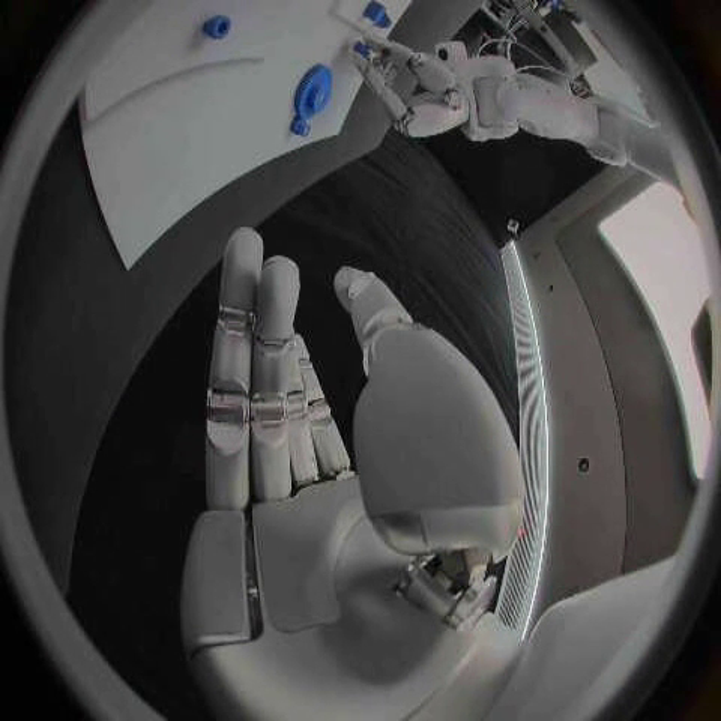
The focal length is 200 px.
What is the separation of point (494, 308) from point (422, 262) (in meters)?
1.00

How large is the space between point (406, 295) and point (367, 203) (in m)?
0.49

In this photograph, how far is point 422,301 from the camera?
40.08 inches

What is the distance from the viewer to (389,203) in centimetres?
112.7

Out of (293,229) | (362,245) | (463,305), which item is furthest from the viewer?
(463,305)

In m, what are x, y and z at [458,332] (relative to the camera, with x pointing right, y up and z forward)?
(0.629, 0.130, 1.121)

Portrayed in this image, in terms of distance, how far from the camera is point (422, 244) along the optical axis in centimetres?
117.9

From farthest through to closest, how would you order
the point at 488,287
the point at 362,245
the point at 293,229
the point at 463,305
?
the point at 488,287 → the point at 463,305 → the point at 362,245 → the point at 293,229

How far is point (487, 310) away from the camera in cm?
145.9

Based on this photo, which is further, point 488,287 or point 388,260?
point 488,287

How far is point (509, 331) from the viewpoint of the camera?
1.68 metres

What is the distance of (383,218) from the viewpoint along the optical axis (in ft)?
3.43

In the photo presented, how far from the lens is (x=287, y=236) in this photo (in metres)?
0.72

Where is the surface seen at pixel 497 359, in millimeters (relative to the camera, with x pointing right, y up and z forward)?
(1116, -1, 1344)

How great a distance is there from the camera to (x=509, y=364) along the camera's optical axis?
1472 mm

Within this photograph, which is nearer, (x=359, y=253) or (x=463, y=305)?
(x=359, y=253)

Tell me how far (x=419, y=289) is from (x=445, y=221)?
915mm

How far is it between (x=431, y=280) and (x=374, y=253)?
0.41m

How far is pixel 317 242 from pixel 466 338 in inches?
38.30

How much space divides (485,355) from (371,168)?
131.1 cm

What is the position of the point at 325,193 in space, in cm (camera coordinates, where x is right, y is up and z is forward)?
(-14.7, 67.0, 87.8)

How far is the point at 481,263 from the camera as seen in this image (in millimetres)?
1698

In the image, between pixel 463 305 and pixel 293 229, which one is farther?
pixel 463 305
